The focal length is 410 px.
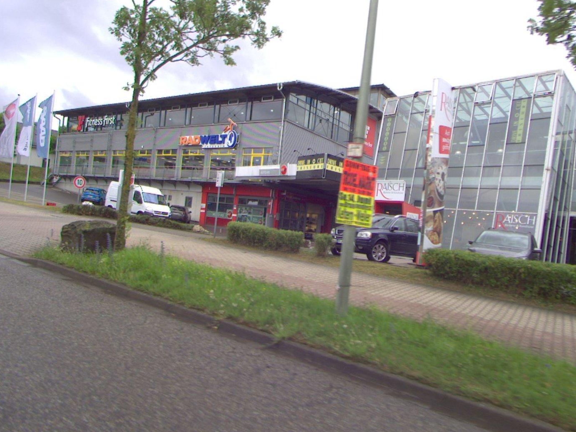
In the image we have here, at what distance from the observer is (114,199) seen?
28.9 metres

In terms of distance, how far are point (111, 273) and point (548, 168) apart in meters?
21.2

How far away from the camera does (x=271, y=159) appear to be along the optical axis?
3491 centimetres

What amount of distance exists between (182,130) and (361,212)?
38.6m

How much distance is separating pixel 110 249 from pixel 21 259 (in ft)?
8.63

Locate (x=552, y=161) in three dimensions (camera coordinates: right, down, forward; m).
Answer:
(13.77, -2.71, 20.43)

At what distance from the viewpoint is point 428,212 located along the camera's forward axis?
11898 mm

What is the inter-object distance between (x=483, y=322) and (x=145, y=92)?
25.9ft

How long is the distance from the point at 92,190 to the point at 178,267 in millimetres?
39368

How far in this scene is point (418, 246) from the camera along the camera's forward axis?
12.0m

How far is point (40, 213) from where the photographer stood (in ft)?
62.5

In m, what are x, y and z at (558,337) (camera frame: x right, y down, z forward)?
(4.41, 1.90, 6.35)

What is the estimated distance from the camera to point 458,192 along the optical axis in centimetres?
2674

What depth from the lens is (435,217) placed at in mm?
12046

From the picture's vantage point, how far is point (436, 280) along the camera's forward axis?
10604mm

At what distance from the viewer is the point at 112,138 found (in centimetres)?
4929

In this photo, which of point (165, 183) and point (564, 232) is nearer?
point (564, 232)

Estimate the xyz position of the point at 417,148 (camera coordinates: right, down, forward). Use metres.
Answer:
(8.54, -4.26, 26.59)

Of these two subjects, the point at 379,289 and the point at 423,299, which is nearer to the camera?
the point at 423,299

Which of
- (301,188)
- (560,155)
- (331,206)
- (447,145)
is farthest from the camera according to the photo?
(331,206)

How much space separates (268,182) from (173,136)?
50.8 feet

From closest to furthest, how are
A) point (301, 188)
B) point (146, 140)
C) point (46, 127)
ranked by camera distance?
1. point (46, 127)
2. point (301, 188)
3. point (146, 140)

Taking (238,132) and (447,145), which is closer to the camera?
(447,145)
